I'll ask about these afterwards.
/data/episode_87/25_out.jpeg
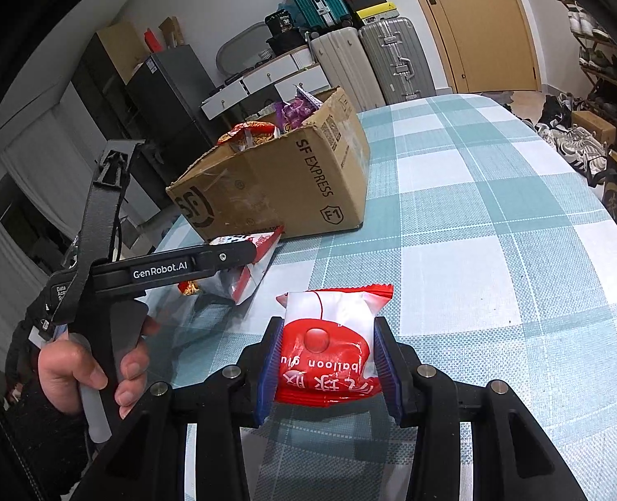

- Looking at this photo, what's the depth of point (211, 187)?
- 8.8 inches
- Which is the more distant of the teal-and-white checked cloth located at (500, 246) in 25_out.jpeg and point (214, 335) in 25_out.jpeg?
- point (214, 335) in 25_out.jpeg
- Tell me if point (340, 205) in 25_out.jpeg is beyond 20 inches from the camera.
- no
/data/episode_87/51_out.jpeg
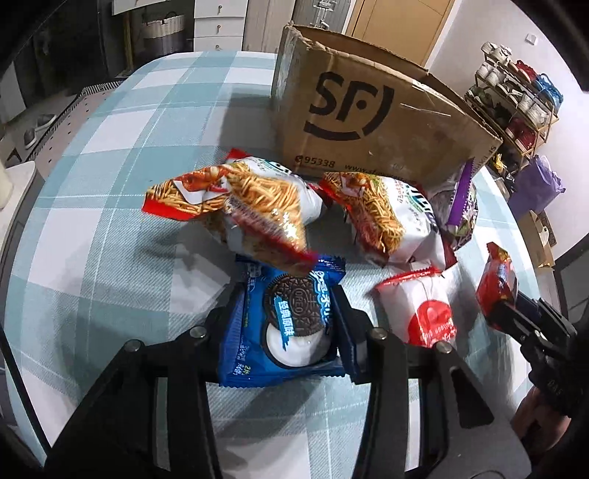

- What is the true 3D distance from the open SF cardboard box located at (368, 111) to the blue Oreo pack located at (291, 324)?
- 5.2 inches
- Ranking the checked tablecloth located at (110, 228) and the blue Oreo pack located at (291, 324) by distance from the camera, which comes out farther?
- the checked tablecloth
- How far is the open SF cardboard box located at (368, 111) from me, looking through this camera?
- 4.9 inches
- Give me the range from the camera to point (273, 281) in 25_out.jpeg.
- 8.8 inches
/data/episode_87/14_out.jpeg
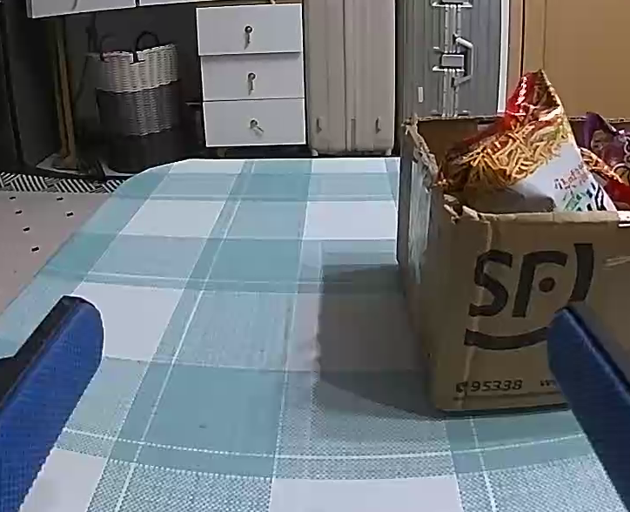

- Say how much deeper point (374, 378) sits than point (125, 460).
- 2.0 inches
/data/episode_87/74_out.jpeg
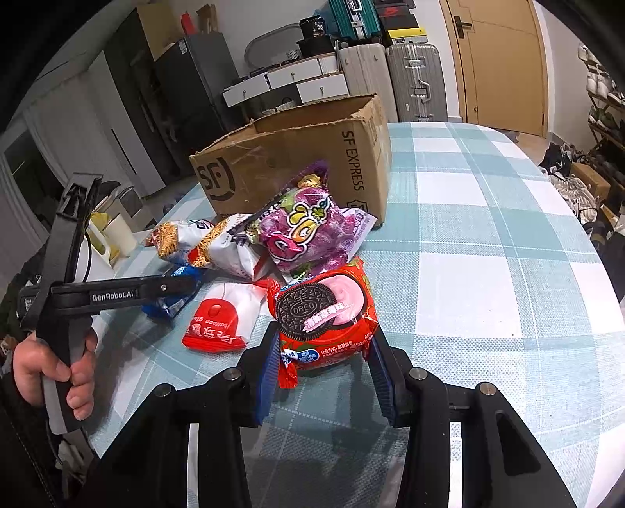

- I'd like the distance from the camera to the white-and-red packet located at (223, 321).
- 6.1 inches
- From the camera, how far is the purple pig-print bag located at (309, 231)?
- 6.4 inches
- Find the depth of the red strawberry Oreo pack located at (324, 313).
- 4.3 inches
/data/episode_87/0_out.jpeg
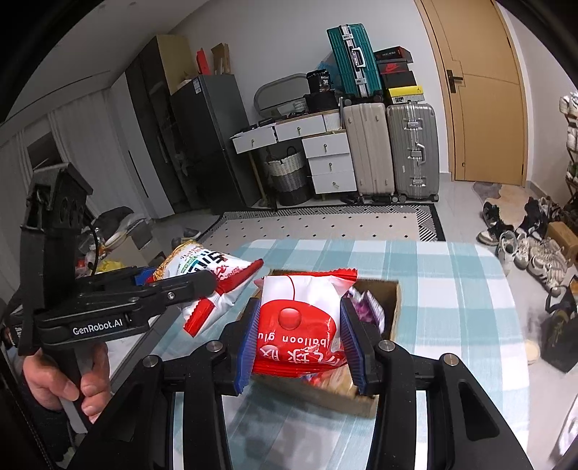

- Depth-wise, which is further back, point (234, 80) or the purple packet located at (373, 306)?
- point (234, 80)
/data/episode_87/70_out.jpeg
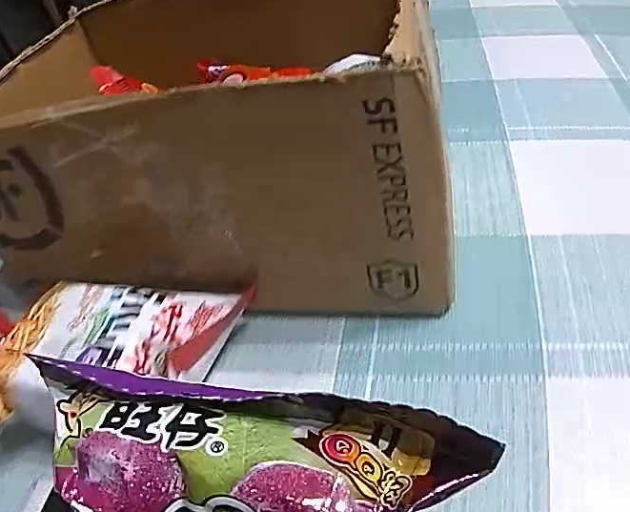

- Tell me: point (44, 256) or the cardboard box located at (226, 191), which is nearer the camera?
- the cardboard box located at (226, 191)
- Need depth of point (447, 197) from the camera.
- 7.2 inches
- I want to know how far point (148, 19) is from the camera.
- 12.1 inches
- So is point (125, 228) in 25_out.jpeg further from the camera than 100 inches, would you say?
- no
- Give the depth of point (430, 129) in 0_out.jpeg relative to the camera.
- 44.2 inches
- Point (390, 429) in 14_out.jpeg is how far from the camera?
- 9.3 inches
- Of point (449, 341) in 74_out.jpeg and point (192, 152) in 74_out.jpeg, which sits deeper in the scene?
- point (192, 152) in 74_out.jpeg
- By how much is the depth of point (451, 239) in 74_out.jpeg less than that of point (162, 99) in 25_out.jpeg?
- 54.2 inches
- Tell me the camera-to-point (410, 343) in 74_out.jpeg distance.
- 5.3 inches
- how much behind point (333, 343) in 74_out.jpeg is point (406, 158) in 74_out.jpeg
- 7.9 inches
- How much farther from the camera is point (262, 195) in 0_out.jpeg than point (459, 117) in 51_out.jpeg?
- 79.6 inches
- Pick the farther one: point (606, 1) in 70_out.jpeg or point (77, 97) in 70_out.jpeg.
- point (606, 1) in 70_out.jpeg
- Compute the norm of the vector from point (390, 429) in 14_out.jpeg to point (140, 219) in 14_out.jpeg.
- 11.6 inches
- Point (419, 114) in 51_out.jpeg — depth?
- 4.7 inches
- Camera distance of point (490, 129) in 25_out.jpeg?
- 9.4 inches
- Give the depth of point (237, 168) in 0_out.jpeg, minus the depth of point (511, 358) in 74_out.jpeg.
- 71.6 inches
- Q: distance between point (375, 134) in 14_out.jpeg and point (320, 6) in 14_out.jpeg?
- 17.9 inches
